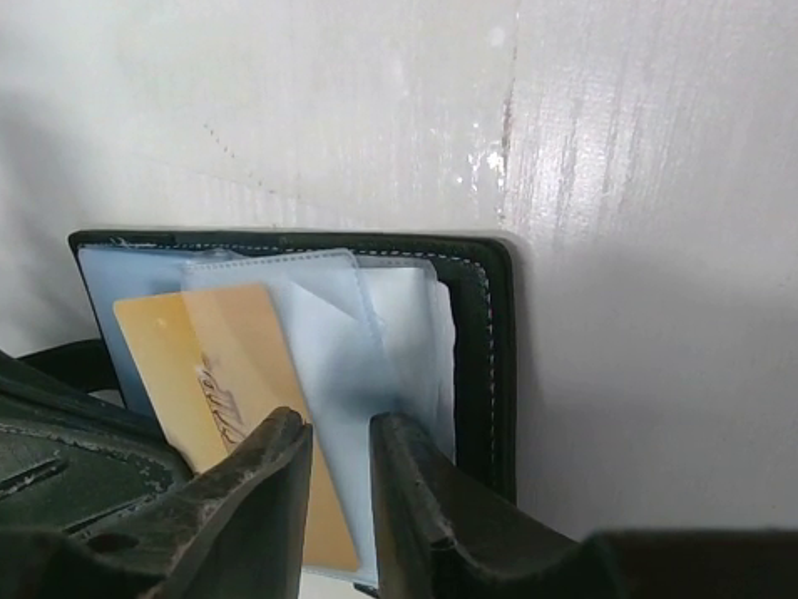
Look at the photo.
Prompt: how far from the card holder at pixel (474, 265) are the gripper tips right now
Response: 5.1 centimeters.

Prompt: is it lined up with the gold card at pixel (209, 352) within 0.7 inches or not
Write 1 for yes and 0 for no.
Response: 0

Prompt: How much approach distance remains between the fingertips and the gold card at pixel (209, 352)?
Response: 2.3 centimeters.

